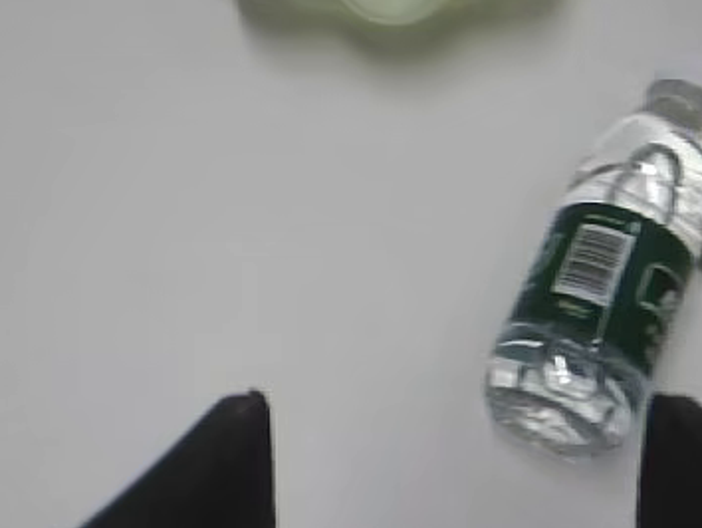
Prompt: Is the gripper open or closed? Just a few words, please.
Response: Open, fingers spread apart

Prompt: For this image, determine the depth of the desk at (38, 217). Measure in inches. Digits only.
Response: 17.5

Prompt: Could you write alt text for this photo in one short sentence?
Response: A clear plastic bottle with a dark green label lies on a plain pale surface, with black gripper fingers at the bottom of the view.

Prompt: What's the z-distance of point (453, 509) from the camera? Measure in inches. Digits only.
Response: 14.7

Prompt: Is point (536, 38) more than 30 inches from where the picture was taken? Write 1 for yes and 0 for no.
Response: 0

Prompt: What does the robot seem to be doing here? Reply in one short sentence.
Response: It seems to be reaching toward a clear plastic bottle lying on a pale surface, perhaps to pick it up.

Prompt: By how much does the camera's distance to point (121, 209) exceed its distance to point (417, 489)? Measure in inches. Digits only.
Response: 2.5

